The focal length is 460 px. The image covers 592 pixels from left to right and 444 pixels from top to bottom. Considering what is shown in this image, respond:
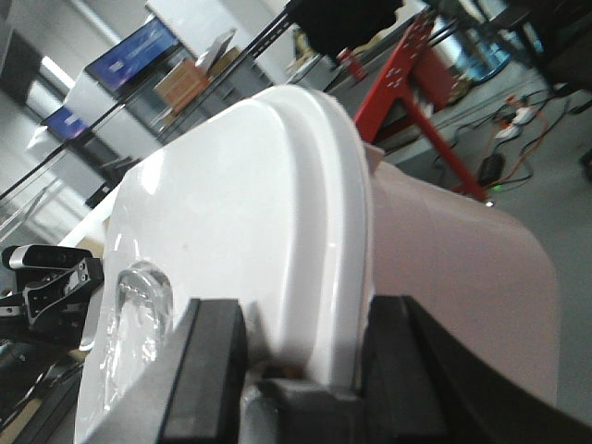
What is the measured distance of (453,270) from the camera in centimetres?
15.0

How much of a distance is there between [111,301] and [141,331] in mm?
44

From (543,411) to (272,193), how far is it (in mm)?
81

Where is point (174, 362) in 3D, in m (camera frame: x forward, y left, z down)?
(0.087, 0.023, 0.029)

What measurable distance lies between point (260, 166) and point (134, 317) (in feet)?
0.33

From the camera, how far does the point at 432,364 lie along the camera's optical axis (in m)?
0.08

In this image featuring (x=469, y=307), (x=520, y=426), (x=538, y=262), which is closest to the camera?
(x=520, y=426)

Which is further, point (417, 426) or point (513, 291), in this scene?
point (513, 291)

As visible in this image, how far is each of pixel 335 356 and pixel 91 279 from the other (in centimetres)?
33.7

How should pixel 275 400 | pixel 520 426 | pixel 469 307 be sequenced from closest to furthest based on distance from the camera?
pixel 520 426, pixel 275 400, pixel 469 307

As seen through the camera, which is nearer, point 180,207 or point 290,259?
point 290,259

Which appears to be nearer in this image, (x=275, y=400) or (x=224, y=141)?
(x=275, y=400)

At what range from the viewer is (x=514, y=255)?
177mm

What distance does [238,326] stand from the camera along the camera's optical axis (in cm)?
9.8

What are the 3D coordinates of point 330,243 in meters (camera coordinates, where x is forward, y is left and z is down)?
(0.114, -0.009, 0.009)

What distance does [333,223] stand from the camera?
11.5cm

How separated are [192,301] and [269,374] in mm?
25

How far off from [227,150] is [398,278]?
0.246 ft

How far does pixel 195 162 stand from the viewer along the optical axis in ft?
0.62

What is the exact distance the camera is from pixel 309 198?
120 mm

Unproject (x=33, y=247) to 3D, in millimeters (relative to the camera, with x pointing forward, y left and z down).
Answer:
(450, 253, 38)

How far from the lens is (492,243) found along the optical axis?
0.17 m

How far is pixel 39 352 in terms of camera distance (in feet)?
1.53
